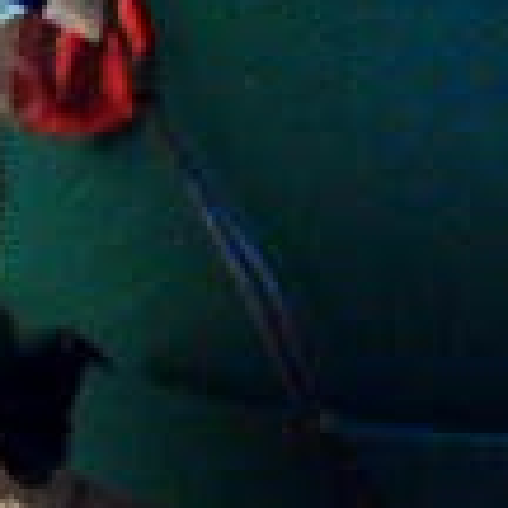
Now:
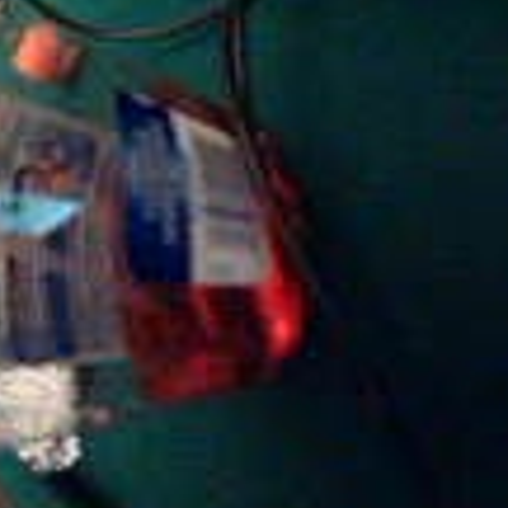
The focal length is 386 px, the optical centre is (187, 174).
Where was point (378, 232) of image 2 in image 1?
[192, 36]
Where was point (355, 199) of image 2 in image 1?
[180, 19]
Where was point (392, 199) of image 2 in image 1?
[203, 15]
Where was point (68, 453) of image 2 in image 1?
out of view
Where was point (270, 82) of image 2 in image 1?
out of view
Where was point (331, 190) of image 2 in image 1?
[167, 15]
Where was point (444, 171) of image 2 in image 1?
out of view
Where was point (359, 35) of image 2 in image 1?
out of view
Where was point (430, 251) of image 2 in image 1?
[223, 41]
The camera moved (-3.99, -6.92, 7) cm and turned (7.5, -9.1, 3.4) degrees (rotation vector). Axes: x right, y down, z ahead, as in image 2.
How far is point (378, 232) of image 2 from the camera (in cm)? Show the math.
In image 1: (192, 36)
Lens distortion: too large to triangulate
Depth by eye ~ 13.0 cm
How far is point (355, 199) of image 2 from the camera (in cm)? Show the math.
In image 1: (180, 19)
Lens distortion: too large to triangulate
Depth by eye ~ 14.0 cm
